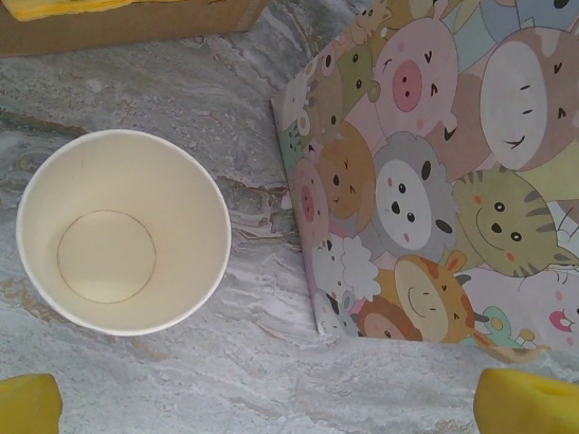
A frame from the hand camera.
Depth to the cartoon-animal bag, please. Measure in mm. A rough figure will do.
205
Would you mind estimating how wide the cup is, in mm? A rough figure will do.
86
